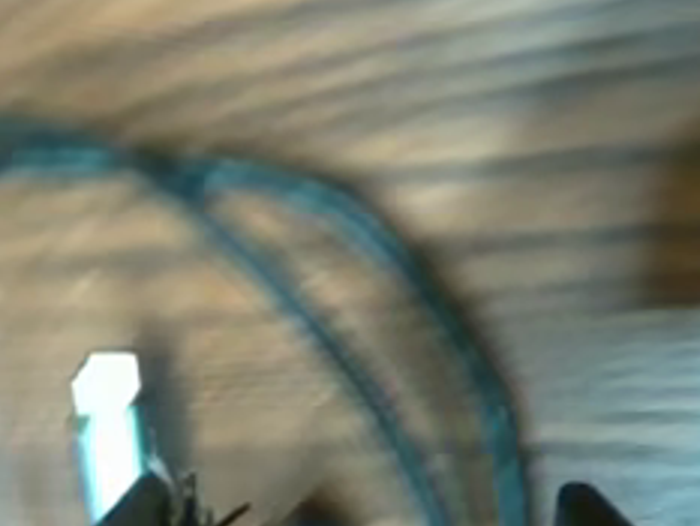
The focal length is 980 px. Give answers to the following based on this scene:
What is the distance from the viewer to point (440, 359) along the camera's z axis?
0.131m

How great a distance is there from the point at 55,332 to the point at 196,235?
0.037 meters

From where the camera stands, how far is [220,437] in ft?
0.508

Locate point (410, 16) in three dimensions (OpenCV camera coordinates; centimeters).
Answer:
(0.7, -3.0, 11.5)

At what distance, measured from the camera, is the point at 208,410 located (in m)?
0.154

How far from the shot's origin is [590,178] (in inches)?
4.41

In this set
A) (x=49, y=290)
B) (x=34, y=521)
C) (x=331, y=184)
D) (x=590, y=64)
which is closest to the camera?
(x=590, y=64)

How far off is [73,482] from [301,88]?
89 mm

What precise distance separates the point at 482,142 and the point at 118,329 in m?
0.070

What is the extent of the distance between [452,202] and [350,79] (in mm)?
20

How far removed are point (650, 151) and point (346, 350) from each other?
5.1cm

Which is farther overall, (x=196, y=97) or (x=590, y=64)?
(x=196, y=97)

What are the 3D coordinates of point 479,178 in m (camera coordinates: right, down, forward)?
(0.016, -0.010, 0.118)

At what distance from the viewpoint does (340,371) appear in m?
0.139

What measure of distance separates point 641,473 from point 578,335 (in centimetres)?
2.0

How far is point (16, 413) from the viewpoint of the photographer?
176 millimetres

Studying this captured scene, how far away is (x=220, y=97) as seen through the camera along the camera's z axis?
131 mm

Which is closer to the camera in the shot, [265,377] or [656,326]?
[656,326]

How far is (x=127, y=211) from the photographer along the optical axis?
0.481 feet

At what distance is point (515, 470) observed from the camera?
0.132 meters

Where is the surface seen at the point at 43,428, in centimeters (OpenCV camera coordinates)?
(-5.3, 2.8, 17.4)

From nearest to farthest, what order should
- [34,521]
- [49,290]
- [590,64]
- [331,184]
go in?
[590,64], [331,184], [49,290], [34,521]

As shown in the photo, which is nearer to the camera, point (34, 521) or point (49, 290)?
point (49, 290)
